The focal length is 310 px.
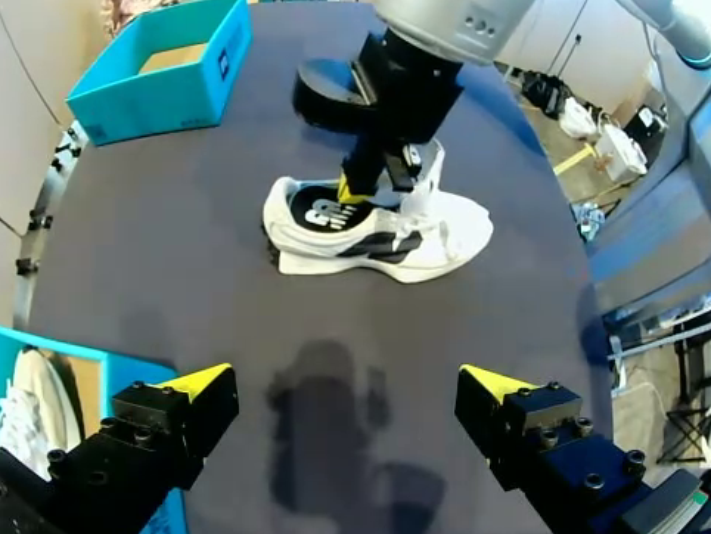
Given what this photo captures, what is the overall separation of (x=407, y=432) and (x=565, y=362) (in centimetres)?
25.9

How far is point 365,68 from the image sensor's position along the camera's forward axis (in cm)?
19.9

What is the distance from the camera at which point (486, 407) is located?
9.0 cm

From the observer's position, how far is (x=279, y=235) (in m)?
0.325

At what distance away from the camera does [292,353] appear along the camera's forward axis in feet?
1.150

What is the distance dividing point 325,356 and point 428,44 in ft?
1.059

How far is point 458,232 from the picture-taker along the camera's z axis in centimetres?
35.9

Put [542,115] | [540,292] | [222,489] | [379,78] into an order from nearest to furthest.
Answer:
[379,78], [222,489], [540,292], [542,115]

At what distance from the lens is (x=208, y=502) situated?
26.4cm

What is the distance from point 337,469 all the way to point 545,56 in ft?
9.128

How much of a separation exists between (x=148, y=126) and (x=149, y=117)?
0.084ft

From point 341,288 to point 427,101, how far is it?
248 mm

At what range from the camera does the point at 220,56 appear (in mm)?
425

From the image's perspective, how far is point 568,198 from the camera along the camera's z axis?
155.6cm

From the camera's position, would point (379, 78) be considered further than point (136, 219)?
No

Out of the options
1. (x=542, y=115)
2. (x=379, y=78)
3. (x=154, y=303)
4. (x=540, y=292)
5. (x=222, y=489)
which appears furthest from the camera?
(x=542, y=115)

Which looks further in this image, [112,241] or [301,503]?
[112,241]

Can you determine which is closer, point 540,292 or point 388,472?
point 388,472

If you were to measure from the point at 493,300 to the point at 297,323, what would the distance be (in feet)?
0.860

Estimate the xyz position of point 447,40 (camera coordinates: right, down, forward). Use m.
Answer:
(0.055, -0.131, 0.141)

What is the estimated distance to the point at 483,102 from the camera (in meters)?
0.573

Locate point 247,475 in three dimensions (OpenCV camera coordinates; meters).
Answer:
(-0.123, 0.244, 0.287)

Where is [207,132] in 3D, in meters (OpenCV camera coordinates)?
(-0.261, -0.236, 0.469)
